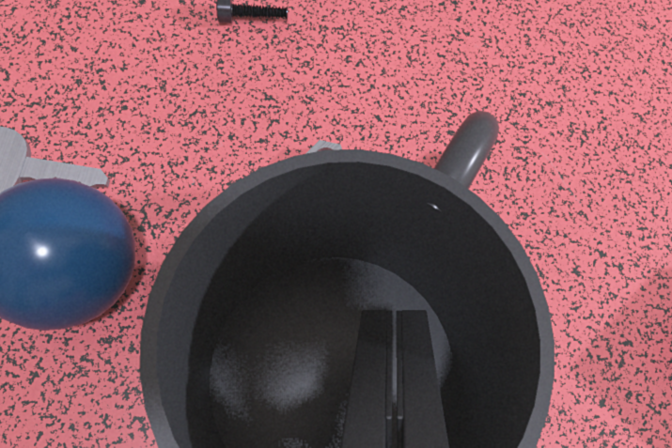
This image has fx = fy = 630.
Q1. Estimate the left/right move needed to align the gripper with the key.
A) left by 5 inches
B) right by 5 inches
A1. A

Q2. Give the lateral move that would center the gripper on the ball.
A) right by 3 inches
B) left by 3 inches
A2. B

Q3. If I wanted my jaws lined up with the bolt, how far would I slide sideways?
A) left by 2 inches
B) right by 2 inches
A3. A

